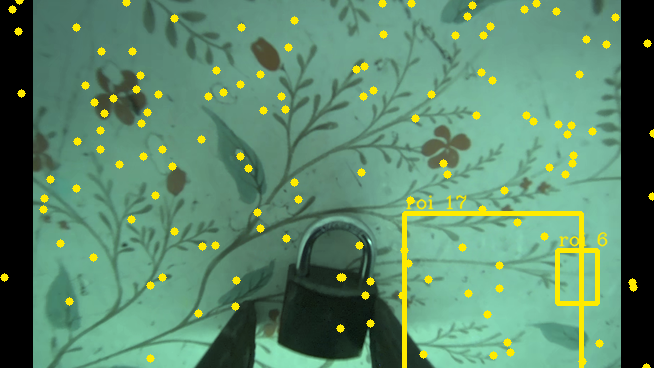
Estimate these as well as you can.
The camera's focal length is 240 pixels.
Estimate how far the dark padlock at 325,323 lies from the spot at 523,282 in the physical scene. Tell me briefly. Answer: About 7.8 centimeters.
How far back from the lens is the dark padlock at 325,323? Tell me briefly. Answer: 8.4 centimeters from the camera.
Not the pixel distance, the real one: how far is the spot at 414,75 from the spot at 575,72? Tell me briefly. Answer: approx 4.8 centimeters
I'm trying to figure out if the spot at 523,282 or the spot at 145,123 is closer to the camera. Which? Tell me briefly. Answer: The spot at 145,123, I think.
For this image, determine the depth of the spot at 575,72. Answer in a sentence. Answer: The depth is 7.5 centimeters.
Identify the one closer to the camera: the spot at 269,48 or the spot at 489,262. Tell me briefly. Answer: Going with the spot at 269,48.
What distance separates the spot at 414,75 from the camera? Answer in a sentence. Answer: Its depth is about 7.3 centimeters.
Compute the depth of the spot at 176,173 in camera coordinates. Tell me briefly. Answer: 7.8 centimeters, roughly.
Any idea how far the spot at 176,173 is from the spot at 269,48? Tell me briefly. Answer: Roughly 4.9 centimeters.
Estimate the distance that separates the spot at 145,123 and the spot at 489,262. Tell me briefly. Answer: 12.9 centimeters or so.
